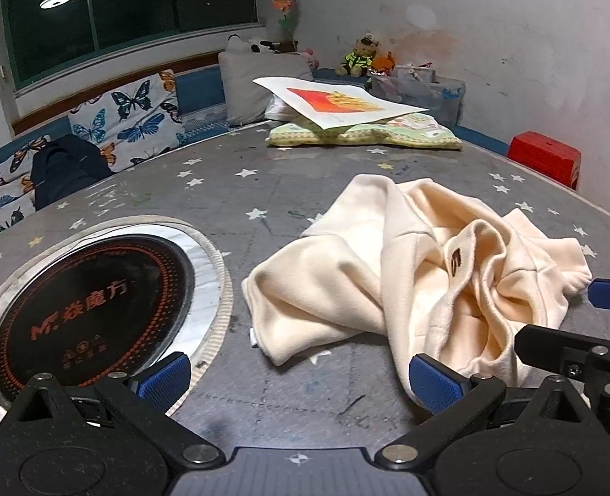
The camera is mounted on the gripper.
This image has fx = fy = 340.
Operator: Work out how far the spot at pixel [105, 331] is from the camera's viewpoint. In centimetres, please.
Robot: roughly 24.0 cm
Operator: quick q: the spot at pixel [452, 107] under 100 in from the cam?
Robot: yes
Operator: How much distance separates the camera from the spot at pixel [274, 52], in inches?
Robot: roughly 77.1 in
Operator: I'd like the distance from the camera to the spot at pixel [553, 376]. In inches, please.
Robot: roughly 3.2 in
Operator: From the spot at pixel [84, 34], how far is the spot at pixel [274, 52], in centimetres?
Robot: roughly 147.7 cm
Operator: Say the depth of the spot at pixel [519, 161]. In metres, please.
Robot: roughly 1.131 m
